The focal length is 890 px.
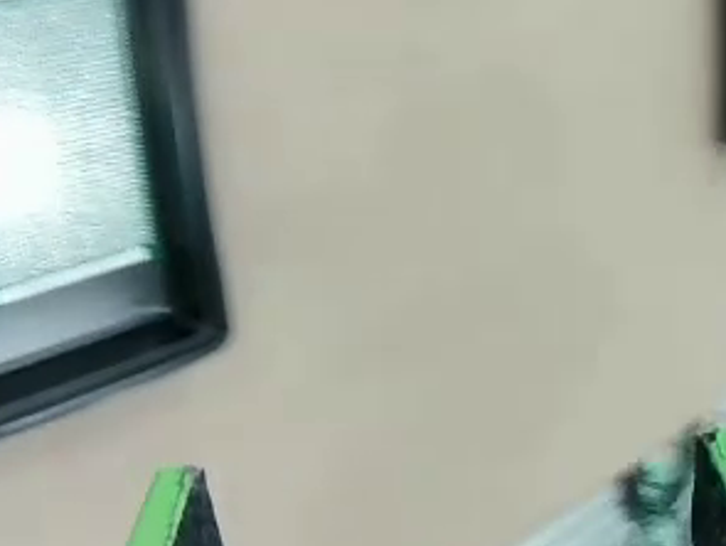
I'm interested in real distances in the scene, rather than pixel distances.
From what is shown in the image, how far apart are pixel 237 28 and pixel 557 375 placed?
32.2cm

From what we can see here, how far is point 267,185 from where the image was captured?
0.408 metres

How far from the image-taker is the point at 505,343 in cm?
53.8

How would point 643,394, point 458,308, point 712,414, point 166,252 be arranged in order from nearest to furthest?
point 166,252 → point 458,308 → point 643,394 → point 712,414

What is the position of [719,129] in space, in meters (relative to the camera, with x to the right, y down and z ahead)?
(0.294, -0.117, 0.688)

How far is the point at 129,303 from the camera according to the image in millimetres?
369

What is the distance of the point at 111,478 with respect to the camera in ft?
1.228

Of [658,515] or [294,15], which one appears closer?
[294,15]

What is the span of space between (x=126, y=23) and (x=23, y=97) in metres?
0.054

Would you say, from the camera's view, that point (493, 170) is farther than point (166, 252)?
Yes

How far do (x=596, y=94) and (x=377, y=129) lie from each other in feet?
0.640

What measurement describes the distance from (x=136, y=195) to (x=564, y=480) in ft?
1.253

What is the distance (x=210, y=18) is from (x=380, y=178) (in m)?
0.126

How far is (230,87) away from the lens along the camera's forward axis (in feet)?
1.270

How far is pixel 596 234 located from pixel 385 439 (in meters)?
0.215

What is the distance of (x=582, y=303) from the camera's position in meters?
0.588

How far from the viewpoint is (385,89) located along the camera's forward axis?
0.445 metres

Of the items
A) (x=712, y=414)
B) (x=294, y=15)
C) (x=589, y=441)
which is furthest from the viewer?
(x=712, y=414)

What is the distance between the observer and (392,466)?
490 mm

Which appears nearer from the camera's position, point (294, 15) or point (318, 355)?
point (294, 15)

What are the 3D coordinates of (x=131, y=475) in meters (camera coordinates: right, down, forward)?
(-0.103, 0.090, 0.380)

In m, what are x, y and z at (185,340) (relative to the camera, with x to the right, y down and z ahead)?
(-0.072, 0.028, 0.358)

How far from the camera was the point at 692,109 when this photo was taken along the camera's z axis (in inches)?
25.66
